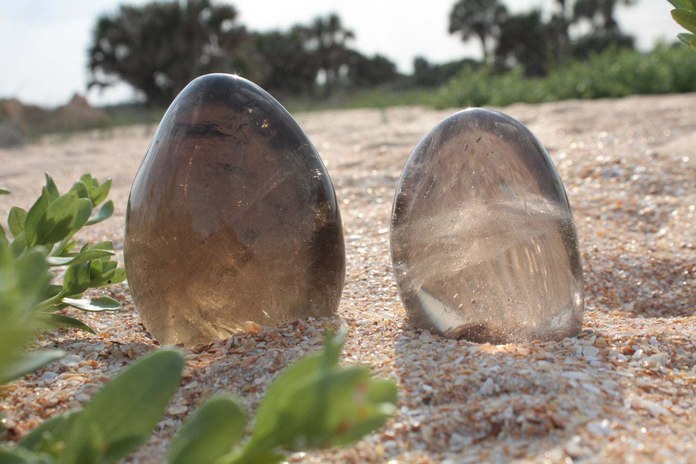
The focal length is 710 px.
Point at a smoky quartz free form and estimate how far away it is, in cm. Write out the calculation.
Pixel: (231, 218)
Edges: (227, 335), (233, 76)
Size in pixels = √((233 − 227)² + (335 − 76)²) = 259 px
True size ≈ 10.4 cm
Distance from the camera = focal length × true size ÷ size in pixels = 710 × 10.4 ÷ 259 = 28.5 cm
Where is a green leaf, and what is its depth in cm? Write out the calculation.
Pixel: (321, 404)
Edges: (254, 428), (389, 382)
Size in pixels = √((389 − 254)² + (428 − 382)²) = 143 px
True size ≈ 3.0 cm
Distance from the camera = focal length × true size ÷ size in pixels = 710 × 3.0 ÷ 143 = 14.9 cm
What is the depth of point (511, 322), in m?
0.277
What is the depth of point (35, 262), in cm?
16.0
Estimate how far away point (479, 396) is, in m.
0.226
